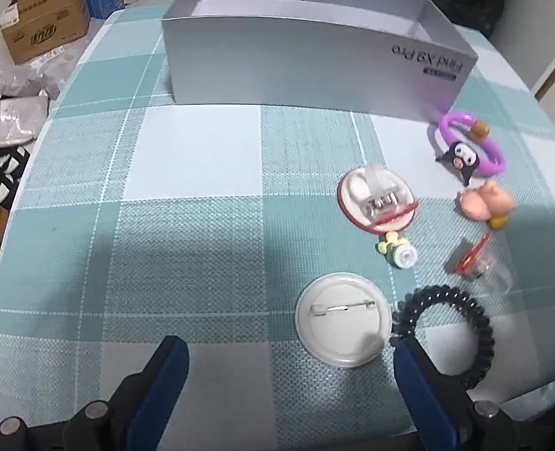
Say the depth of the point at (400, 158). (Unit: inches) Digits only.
7.2
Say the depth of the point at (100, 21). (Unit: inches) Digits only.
33.9
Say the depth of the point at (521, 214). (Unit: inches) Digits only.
6.8
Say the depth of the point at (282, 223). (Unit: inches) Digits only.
6.1
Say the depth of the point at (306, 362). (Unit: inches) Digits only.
4.9
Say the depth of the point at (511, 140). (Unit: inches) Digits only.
8.2
